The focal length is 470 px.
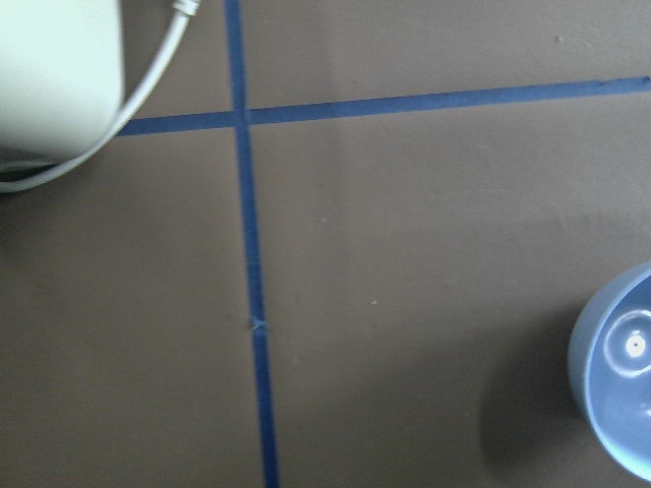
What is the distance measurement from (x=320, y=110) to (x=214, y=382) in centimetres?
19.0

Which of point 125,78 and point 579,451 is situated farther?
point 579,451

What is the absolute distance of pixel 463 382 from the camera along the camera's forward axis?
314mm

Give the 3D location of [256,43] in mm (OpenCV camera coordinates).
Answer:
(-43, -128, 297)

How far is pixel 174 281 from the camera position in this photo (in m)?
0.306

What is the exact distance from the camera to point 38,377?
30.7 cm

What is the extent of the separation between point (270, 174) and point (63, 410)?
0.674ft

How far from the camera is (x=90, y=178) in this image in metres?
0.300

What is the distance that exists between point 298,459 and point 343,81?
0.814 ft

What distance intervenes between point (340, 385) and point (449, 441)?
0.083 m

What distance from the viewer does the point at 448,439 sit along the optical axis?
31.6cm

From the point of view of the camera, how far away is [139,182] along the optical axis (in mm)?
301

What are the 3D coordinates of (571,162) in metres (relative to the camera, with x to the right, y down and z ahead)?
(0.159, -0.055, 0.306)

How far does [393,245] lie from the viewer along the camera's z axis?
0.307 metres

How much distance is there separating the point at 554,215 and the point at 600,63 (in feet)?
0.331

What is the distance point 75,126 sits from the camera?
0.796 feet

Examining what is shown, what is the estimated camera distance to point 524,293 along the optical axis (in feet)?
1.021

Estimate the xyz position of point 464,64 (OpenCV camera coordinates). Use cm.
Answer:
(8.8, -11.6, 30.1)

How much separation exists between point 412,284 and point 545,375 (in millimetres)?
109
